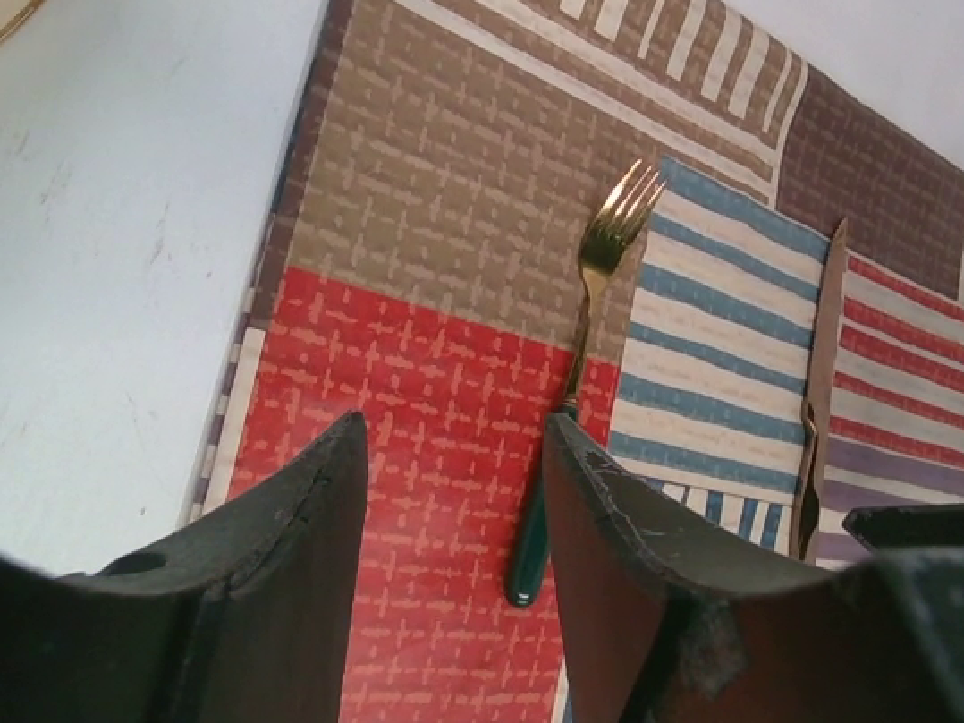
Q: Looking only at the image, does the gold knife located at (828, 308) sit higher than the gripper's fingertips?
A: Yes
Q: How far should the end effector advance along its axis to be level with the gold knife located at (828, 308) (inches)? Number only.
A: 7
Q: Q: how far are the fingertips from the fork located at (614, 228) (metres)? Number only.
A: 0.19
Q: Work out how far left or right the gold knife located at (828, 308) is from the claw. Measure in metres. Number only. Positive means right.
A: 0.21
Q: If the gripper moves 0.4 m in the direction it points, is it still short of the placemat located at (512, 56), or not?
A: No
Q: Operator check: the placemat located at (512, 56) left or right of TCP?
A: right
